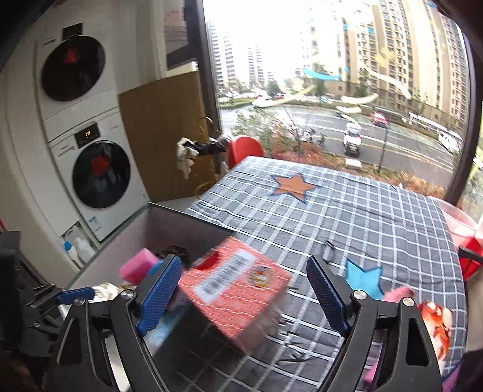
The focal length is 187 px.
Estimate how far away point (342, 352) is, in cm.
4.1
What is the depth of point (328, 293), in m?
0.08
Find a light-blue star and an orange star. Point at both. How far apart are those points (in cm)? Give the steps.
Light-blue star: pixel (364, 277), depth: about 27.3 cm
Orange star: pixel (293, 187), depth: about 51.9 cm
Offset across the image: about 20.1 cm
Depth offset = 51.9 - 27.3 = 24.6 cm
Total distance = sqrt(offset across the image^2 + depth offset^2) = sqrt(20.1^2 + 24.6^2) = 31.8 cm
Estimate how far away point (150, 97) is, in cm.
99.3
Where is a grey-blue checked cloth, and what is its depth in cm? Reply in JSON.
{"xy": [347, 211], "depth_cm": 41.9}
